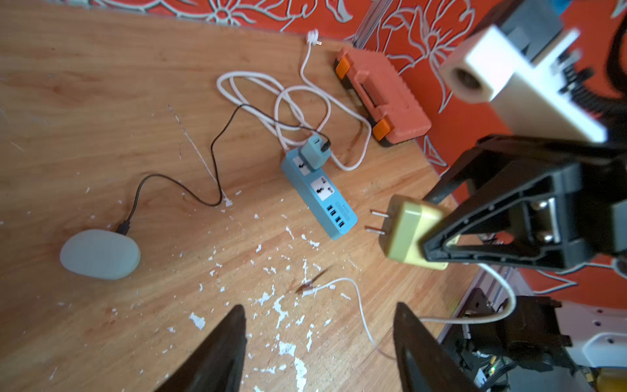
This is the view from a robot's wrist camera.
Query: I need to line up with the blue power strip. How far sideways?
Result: right by 3 mm
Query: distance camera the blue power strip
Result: 364 mm
